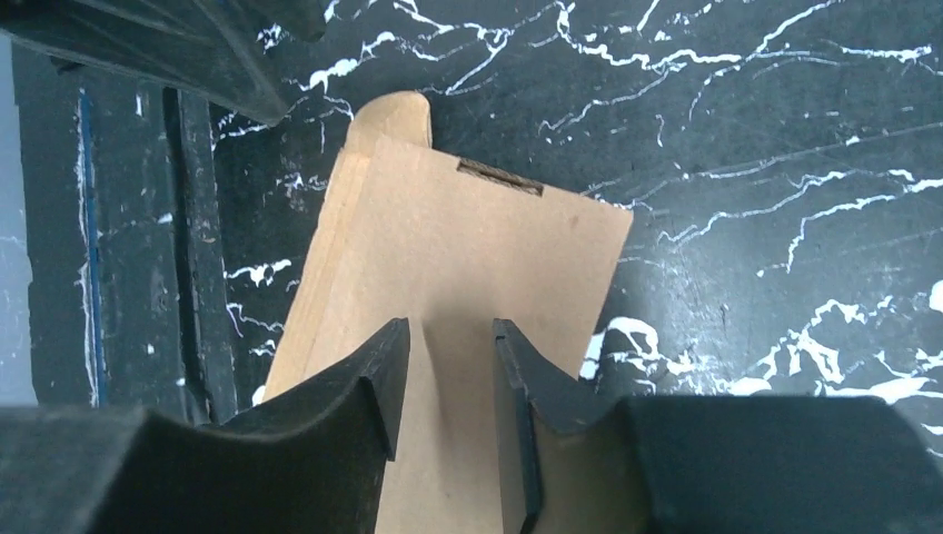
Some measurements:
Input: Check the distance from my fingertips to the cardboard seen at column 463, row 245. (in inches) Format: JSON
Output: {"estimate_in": 1.2}
